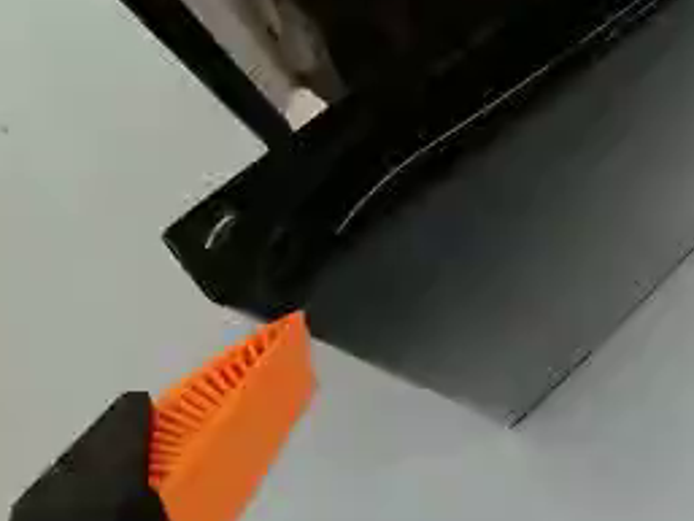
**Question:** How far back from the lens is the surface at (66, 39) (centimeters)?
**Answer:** ~129.1cm

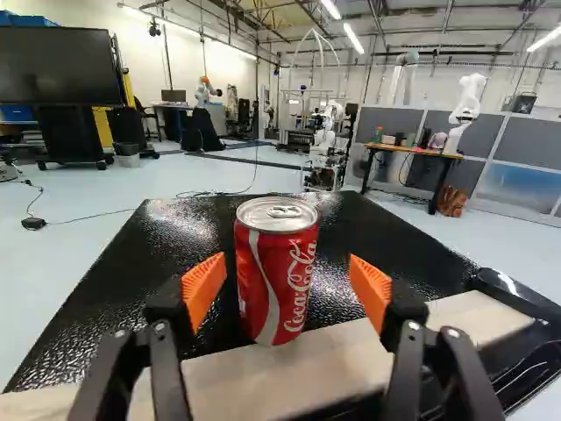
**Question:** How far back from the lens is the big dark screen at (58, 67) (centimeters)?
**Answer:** ~246.9cm

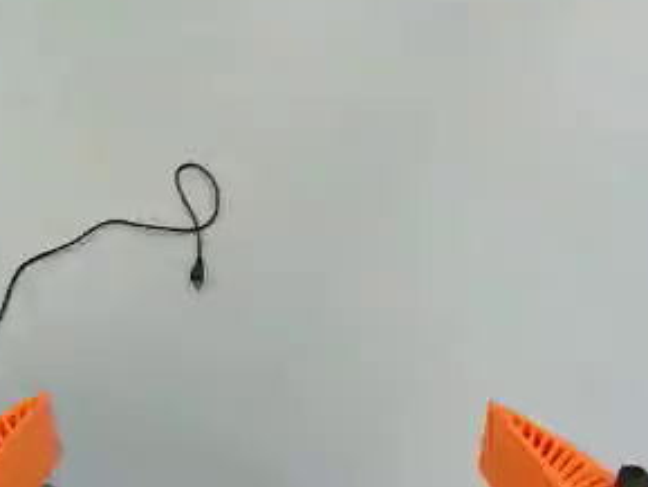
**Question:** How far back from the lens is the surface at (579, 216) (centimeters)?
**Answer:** ~121.4cm

